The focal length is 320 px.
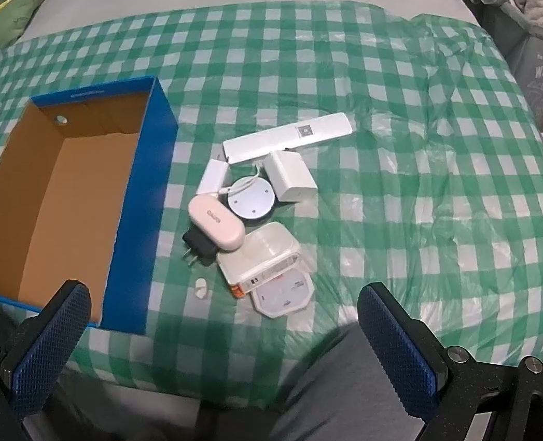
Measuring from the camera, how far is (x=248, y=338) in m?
0.35

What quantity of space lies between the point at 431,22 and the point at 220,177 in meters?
0.56

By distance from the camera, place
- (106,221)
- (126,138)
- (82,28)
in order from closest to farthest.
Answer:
(106,221), (126,138), (82,28)

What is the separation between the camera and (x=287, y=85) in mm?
481

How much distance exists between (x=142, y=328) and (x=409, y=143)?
435 millimetres

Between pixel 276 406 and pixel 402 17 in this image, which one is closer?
pixel 276 406

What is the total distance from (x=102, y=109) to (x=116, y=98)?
0.04m

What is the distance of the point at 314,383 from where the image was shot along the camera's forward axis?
0.915ft

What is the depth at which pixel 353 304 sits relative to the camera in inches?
14.19

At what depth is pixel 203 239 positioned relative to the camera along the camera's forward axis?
363 millimetres

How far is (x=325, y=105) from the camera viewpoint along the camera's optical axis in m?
0.46

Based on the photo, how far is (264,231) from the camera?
0.38 metres

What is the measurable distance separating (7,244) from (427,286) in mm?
563

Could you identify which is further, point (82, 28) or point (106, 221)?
point (82, 28)

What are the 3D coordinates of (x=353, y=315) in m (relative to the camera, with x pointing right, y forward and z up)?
(0.098, 0.357, -0.111)

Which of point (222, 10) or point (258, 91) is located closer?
point (258, 91)

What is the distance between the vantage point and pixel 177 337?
353 millimetres

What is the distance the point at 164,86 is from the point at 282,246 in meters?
0.35

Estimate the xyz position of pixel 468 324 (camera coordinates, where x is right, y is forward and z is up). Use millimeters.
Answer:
(252, 336, -133)

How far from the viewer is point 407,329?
86 millimetres

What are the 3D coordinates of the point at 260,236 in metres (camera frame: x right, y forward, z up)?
(-0.012, 0.369, -0.018)

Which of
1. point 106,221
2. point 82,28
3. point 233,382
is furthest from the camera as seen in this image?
point 82,28

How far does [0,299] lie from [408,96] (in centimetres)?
63.4
